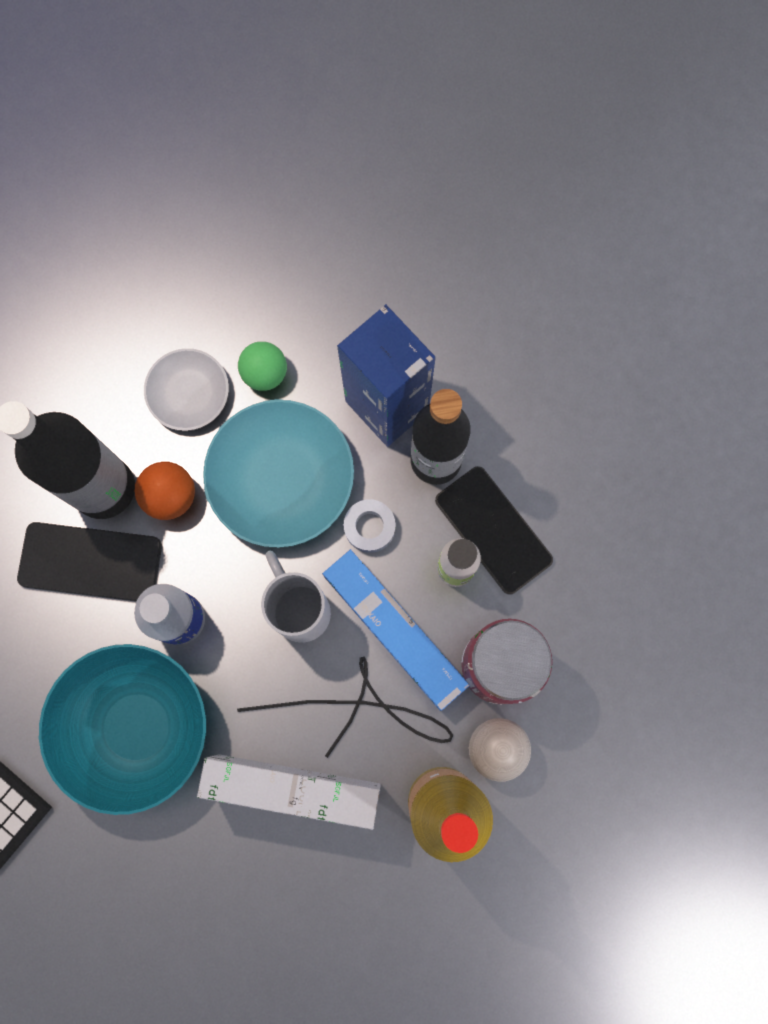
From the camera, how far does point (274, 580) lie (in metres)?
1.104

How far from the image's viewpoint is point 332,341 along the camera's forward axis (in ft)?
4.167

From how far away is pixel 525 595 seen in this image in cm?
121.4

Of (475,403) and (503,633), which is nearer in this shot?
(503,633)

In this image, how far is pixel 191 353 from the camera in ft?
4.106

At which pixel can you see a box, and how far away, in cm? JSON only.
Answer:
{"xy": [289, 790], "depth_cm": 108.4}

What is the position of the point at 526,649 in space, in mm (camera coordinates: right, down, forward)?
(144, 139, 1078)

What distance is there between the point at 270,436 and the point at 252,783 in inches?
15.62

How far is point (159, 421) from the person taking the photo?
4.047 feet

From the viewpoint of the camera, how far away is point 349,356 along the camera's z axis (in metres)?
1.058

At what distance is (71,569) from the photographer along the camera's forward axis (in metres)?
1.214

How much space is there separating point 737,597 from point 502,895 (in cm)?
42.3

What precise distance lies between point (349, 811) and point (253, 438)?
1.431 ft

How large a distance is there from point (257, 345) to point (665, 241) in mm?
508

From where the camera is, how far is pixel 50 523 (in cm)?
122.6

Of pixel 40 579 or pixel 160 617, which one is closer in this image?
pixel 160 617

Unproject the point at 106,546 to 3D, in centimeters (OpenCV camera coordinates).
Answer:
(-31.7, 3.9, 121.9)
